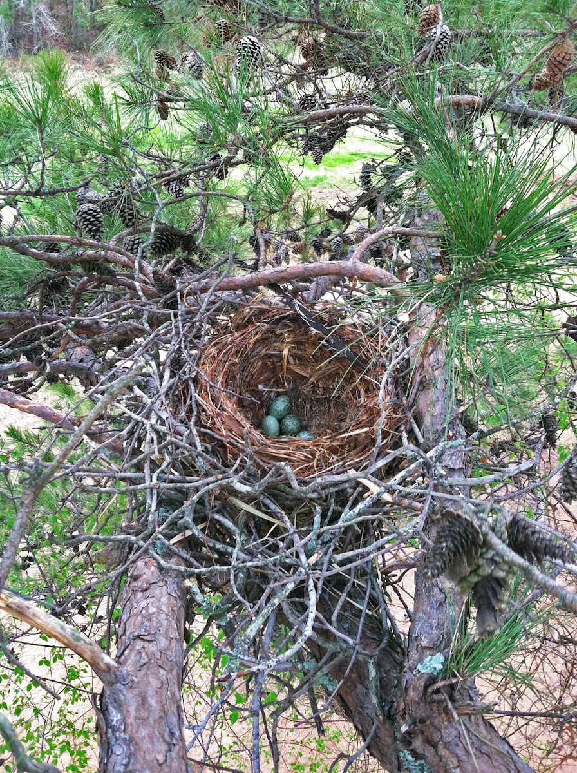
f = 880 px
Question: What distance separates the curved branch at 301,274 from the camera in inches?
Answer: 46.2 inches

